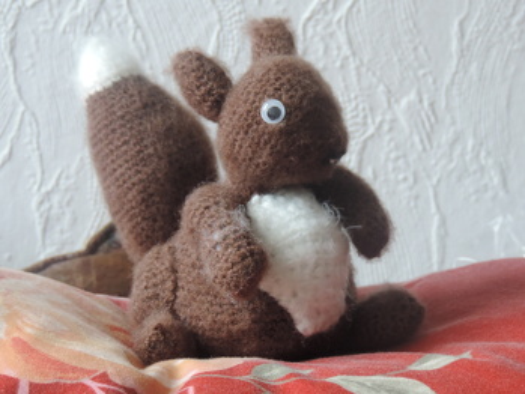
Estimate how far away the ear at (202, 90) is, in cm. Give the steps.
Edge pixels: (174, 56), (222, 105)
True span ≈ 3.1 cm
Span in pixels = √((222 - 174)² + (105 - 56)²) = 69 px
Focal length ≈ 2350 px
Distance = focal length · true span / span in pixels = 2350 · 3.1 / 69 = 105.6 cm
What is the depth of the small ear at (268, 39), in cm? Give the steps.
Edge pixels: (250, 41), (292, 33)
True span ≈ 1.9 cm
Span in pixels = √((292 - 250)² + (41 - 33)²) = 43 px
Distance = focal length · true span / span in pixels = 2350 · 1.9 / 43 = 103.8 cm
